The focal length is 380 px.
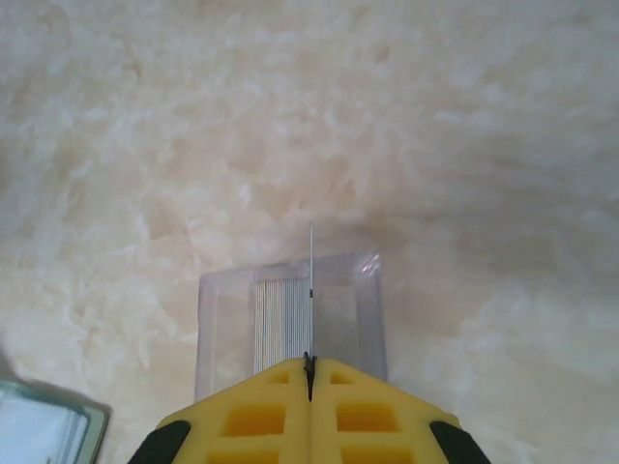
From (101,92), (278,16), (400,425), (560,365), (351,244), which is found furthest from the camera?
(101,92)

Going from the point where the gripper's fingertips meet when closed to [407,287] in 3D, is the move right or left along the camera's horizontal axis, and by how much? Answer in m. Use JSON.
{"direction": "right", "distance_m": 0.058}

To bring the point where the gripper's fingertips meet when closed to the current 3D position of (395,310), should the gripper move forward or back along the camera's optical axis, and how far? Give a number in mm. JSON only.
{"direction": "forward", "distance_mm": 132}

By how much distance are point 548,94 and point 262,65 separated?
0.689 feet

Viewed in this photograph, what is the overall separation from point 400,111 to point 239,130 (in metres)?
0.12

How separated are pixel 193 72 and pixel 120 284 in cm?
18.9

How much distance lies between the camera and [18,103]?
374mm

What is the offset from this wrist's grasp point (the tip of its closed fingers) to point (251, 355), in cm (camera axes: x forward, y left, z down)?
(14.5, 3.7, 3.9)

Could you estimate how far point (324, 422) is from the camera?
0.209 feet

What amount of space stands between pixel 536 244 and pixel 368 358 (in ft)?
0.38

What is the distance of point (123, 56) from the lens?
14.06 inches

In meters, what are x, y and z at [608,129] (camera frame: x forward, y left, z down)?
(0.227, -0.181, -0.065)

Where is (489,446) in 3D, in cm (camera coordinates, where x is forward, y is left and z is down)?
(19.2, -9.2, 10.7)

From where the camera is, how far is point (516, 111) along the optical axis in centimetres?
24.5

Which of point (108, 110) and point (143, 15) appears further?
point (143, 15)

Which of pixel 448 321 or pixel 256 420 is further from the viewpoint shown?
pixel 448 321

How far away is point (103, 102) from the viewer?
0.34 metres

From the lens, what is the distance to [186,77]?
0.33 m

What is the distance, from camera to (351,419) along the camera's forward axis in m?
0.07

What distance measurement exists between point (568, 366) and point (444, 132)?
0.15 metres

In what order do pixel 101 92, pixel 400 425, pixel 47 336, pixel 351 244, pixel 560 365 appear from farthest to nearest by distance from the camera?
pixel 101 92, pixel 47 336, pixel 351 244, pixel 560 365, pixel 400 425

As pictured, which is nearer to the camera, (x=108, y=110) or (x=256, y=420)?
(x=256, y=420)

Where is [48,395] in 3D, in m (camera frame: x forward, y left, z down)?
(0.262, 0.182, 0.111)

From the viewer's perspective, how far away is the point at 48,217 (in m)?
0.32

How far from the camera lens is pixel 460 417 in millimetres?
200

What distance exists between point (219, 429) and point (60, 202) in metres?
0.33

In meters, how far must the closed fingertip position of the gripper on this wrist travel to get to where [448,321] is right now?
0.15
